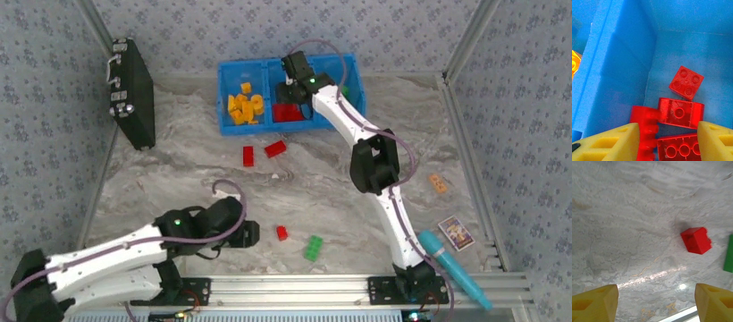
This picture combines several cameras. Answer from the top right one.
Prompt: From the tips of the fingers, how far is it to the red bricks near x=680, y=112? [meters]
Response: 0.074 meters

